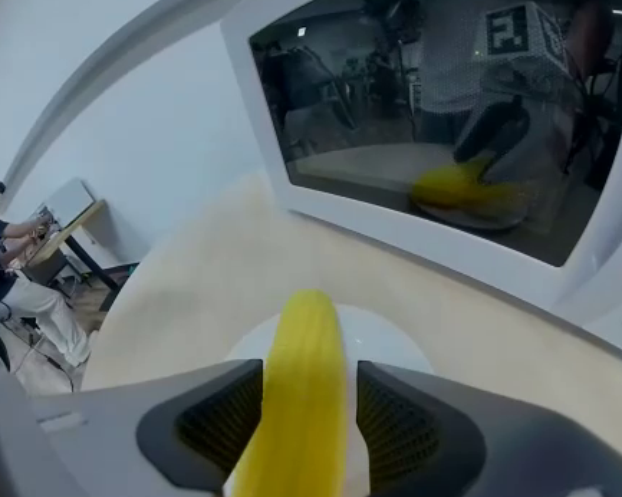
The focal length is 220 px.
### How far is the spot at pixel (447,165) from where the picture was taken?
~127 millimeters

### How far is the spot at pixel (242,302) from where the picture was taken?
~211 millimeters

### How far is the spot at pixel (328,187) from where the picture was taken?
~224 millimeters

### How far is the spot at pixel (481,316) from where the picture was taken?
~140 millimeters

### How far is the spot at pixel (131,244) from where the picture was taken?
~1641 millimeters

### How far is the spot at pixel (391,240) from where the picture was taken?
~201 millimeters

